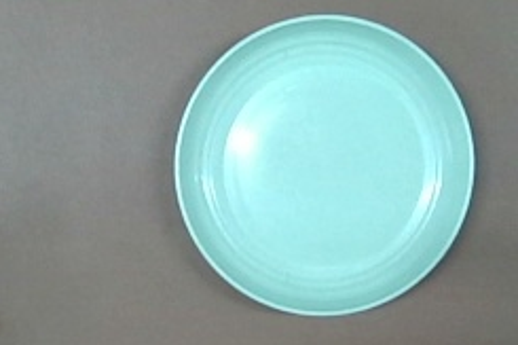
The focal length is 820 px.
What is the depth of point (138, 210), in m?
0.577
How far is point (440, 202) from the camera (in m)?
0.555
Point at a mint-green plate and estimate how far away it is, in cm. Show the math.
Pixel: (326, 142)
Opposite edges: (325, 15), (325, 314)
Size in pixels = 314 − 15 = 299 px
Physical size ≈ 19.8 cm
Distance from the camera = focal length × physical size ÷ size in pixels = 820 × 19.8 ÷ 299 = 54.3 cm
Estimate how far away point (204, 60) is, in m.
0.562
